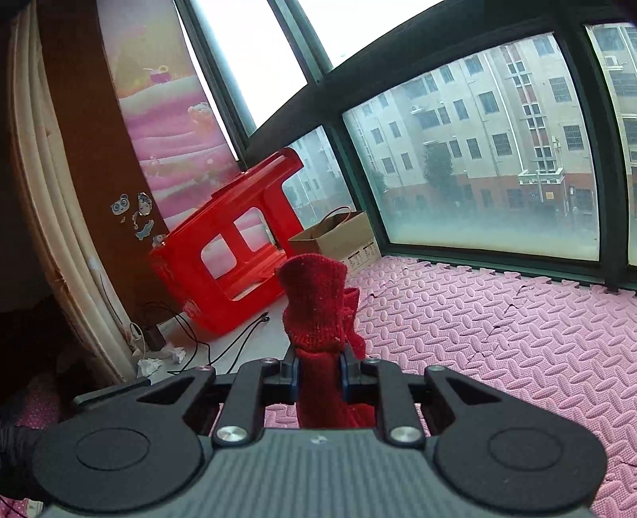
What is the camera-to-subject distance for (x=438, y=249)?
0.648 metres

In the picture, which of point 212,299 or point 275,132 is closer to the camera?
point 212,299

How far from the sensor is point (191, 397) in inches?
2.67

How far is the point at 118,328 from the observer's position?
0.807 metres

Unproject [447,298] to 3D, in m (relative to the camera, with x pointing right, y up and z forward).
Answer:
(0.224, -0.039, 0.476)

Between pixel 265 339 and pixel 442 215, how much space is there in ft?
1.562

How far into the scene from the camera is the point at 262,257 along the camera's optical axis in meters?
1.128

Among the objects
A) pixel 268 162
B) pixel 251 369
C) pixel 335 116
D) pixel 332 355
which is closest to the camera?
pixel 251 369

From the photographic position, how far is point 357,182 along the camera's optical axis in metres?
0.733

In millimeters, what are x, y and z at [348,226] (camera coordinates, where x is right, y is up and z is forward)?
(76, 121, 716)

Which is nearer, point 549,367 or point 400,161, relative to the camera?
point 549,367

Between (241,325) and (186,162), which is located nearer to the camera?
(241,325)

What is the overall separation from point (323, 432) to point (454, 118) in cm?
57.0

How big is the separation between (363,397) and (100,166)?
3.912 feet

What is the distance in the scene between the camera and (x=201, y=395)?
0.072 m

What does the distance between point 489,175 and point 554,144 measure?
0.153 metres

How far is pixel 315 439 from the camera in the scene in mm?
55

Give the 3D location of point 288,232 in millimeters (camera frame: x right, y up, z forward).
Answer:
(-81, 119, 796)

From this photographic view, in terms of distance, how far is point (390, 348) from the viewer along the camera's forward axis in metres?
0.431

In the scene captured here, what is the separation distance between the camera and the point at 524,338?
31.7 centimetres

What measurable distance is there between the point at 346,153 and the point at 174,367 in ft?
2.272

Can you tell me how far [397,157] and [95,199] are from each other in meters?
1.026

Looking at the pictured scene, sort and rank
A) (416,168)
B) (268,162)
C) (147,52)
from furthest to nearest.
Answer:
(147,52), (268,162), (416,168)
